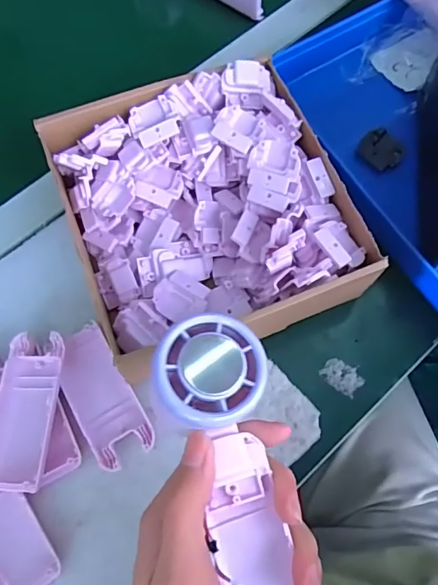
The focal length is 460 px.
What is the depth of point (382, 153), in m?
0.407
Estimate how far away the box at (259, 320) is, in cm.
35.5
